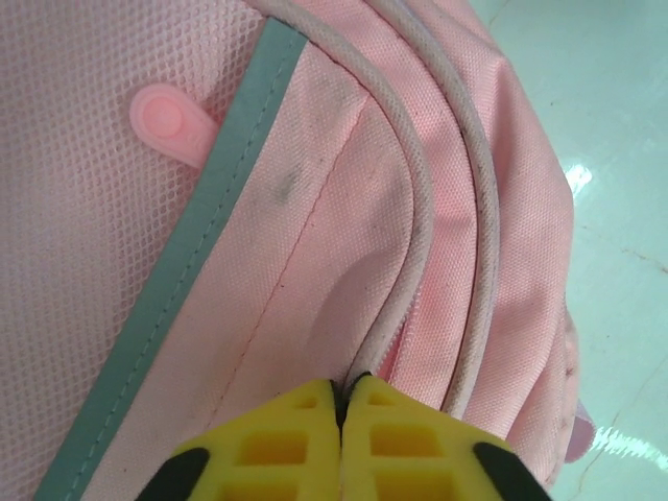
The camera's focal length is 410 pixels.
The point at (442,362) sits 4.3 inches from the camera.
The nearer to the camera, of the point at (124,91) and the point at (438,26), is the point at (124,91).
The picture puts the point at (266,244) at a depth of 3.8 inches.
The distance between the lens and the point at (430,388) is 4.3 inches.
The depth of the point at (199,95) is 3.6 inches.
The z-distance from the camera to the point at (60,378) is 3.7 inches.
